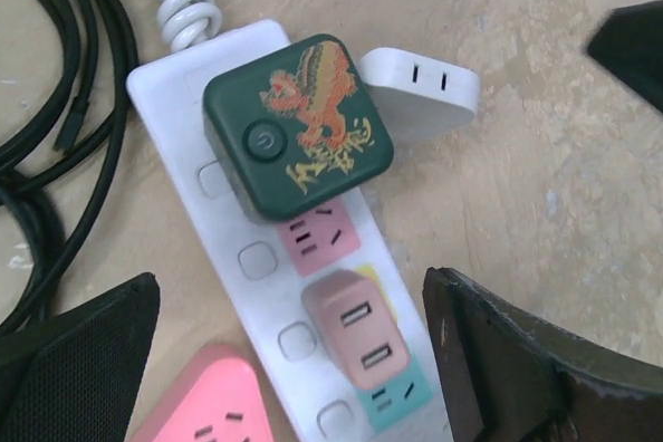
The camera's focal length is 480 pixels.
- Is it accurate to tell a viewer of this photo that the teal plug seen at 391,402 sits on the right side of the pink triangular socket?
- yes
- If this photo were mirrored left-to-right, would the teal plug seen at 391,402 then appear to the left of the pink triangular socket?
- yes
